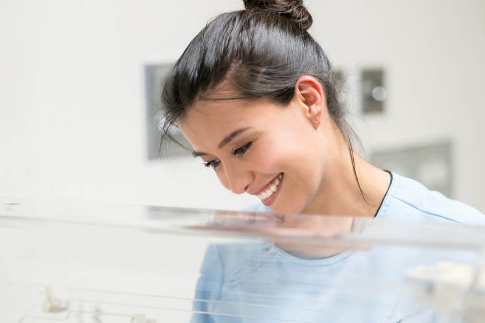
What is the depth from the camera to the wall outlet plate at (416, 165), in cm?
316.0
